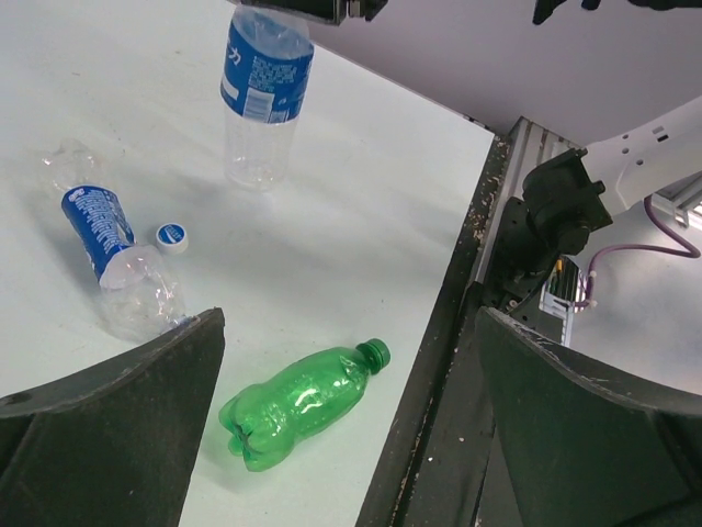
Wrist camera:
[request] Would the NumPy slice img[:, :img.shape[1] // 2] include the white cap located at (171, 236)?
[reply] yes
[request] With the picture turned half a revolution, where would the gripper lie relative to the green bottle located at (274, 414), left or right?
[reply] left
